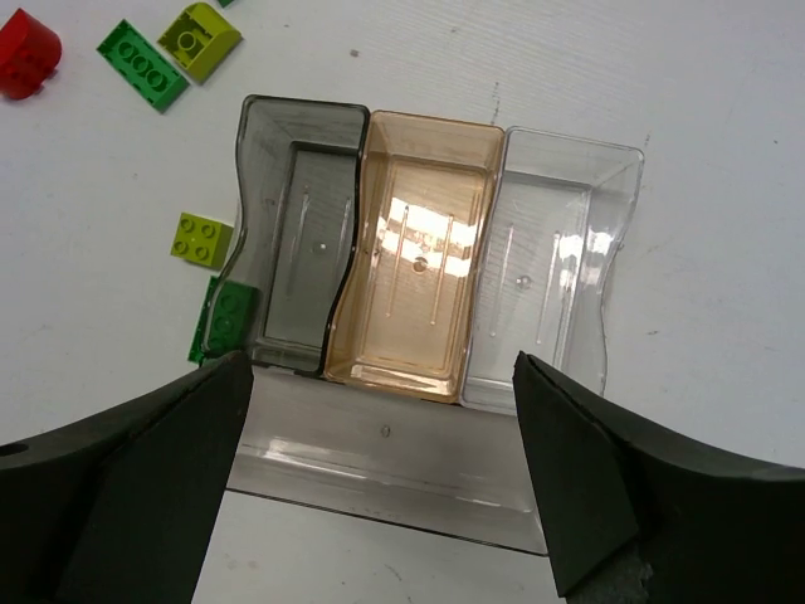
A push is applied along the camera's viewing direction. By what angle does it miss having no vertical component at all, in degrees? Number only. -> 84
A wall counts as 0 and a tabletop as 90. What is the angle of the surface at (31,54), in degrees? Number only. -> 4
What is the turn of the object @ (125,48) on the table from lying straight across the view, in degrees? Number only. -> 45
